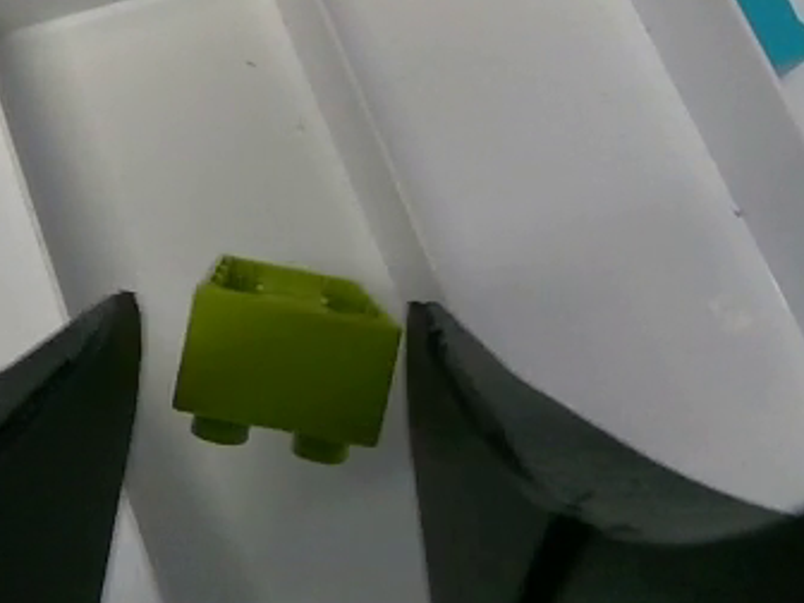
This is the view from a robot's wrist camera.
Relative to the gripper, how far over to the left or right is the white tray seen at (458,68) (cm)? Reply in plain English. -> The sideways correction needed to align the end effector with the white tray seen at (458,68) is 4.7 cm right.
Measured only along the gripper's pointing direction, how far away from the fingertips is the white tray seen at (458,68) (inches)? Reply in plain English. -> Looking down the gripper's axis, the fingertips are behind the white tray seen at (458,68) by 4.6 in.
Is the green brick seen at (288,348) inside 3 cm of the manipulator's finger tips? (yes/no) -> Yes
